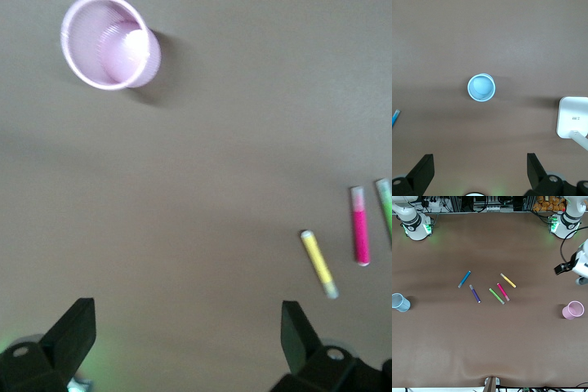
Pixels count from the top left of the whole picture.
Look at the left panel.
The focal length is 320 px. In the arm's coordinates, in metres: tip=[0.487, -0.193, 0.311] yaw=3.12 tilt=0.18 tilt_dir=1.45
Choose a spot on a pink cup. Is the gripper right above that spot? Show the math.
Pink cup: at (109, 55)
Where the gripper would land: (205, 184)
Offset right in the image ≈ -0.119 m
Offset up in the image ≈ 0.176 m
Image right, in the arm's axes = (cos(yaw), sin(yaw)) = (cos(3.12), sin(3.12)) = (-1.000, 0.022)
Image up, in the arm's axes = (-sin(yaw), cos(yaw)) = (-0.022, -1.000)
Move = offset right × image right + offset up × image up = -0.119 × (-1.000, 0.022) + 0.176 × (-0.022, -1.000) = (0.115, -0.179) m
New position = tip + move = (0.487, -0.193) + (0.115, -0.179) = (0.602, -0.372) m
Length of the move = √(0.115² + (-0.179)²) = 0.213 m
Lined up (within 0.02 m)? 0.213 ≥ 0.02, so no
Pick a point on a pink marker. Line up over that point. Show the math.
Pink marker: at (360, 225)
Where the gripper would land: (205, 184)
Offset right in the image ≈ 0.235 m
Offset up in the image ≈ -0.065 m
Image right, in the arm's axes = (cos(yaw), sin(yaw)) = (cos(3.12), sin(3.12)) = (-1.000, 0.022)
Image up, in the arm's axes = (-sin(yaw), cos(yaw)) = (-0.022, -1.000)
Move = offset right × image right + offset up × image up = 0.235 × (-1.000, 0.022) + (-0.065) × (-0.022, -1.000) = (-0.234, 0.070) m
New position = tip + move = (0.487, -0.193) + (-0.234, 0.070) = (0.253, -0.123) m
Length of the move = √((-0.234)² + 0.070²) = 0.244 m
Already lined up (within 0.02 m)? 0.244 ≥ 0.02, so no
